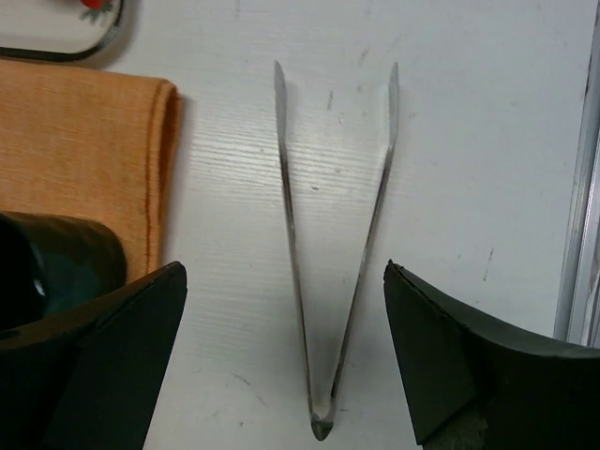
### Need depth of pixel <334, 356> from the camera. Tell me briefly.
Pixel <334, 356> is at a depth of 28.5 centimetres.

### Say the depth of pixel <103, 173>. Tell me briefly.
Relative to the camera, pixel <103, 173> sits at a depth of 27.8 centimetres.

### distance from camera to pixel <483, 197>? Tell me briefly.
The camera is separated from pixel <483, 197> by 27.6 centimetres.

### In this picture, how far from the camera is pixel <427, 18>? Tell me briefly.
Looking through the camera, pixel <427, 18> is about 27.7 centimetres away.

### From this vantage point, how far off is pixel <146, 71>? Tell me briefly.
From the viewpoint of this photo, pixel <146, 71> is 29.2 centimetres away.

### camera distance: pixel <224, 396> less than pixel <146, 292>? Return a boolean.
false

